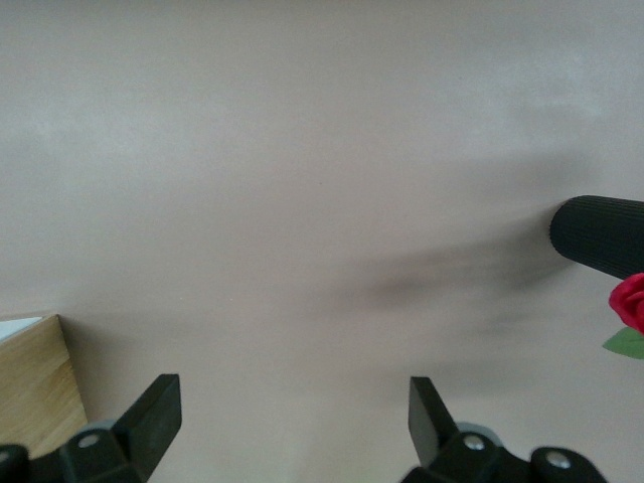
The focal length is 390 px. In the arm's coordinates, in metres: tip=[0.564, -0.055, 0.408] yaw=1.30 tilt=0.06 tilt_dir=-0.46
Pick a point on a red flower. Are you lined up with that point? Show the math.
Red flower: at (627, 297)
Spot straight below the gripper: (317, 235)
Gap right in the picture ≈ 0.228 m
Gap up in the picture ≈ -0.001 m
Picture right, in the arm's axes = (cos(yaw), sin(yaw)) = (cos(1.30), sin(1.30)) = (0.267, 0.964)
Picture up, in the arm's axes = (-sin(yaw), cos(yaw)) = (-0.964, 0.267)
Move = gap right × picture right + gap up × picture up = 0.228 × (0.267, 0.964) + (-0.001) × (-0.964, 0.267) = (0.062, 0.220) m
Goal = tip + move = (0.564, -0.055) + (0.062, 0.220) = (0.626, 0.165) m
Distance to move = √(0.062² + 0.220²) = 0.229 m
Lined up (within 0.02 m)? 0.229 ≥ 0.02, so no
